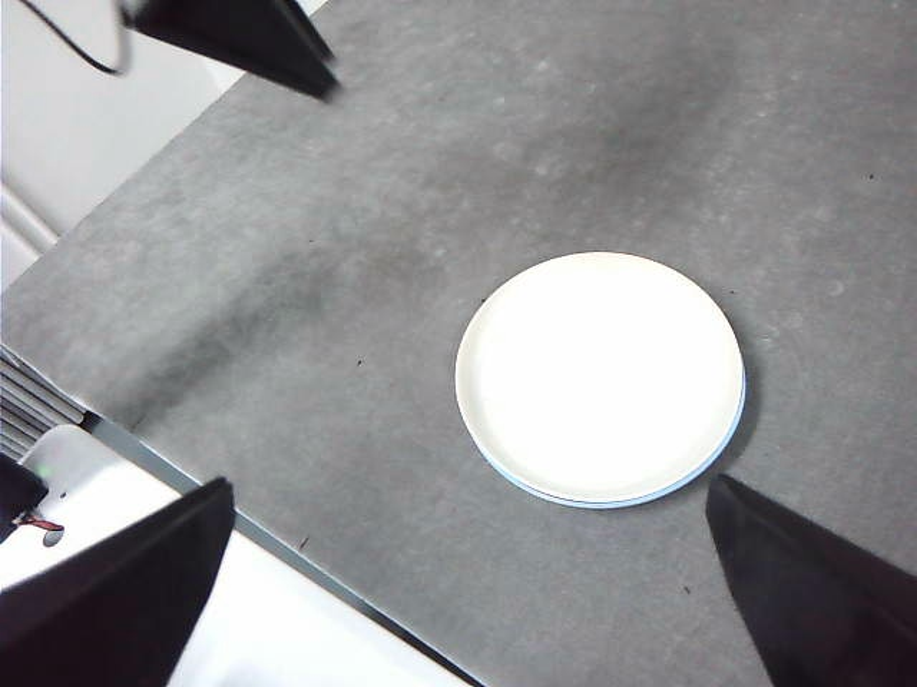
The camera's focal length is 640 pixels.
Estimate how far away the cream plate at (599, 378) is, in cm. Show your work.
Physical size ≈ 20.8 cm
Opposite edges: (454, 380), (745, 380)
Apparent size = 745 - 454 = 291 px
Depth = focal length * physical size / apparent size = 640 * 20.8 / 291 = 45.7 cm
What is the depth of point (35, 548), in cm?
52.3
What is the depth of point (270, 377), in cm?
57.3
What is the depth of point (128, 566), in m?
0.090
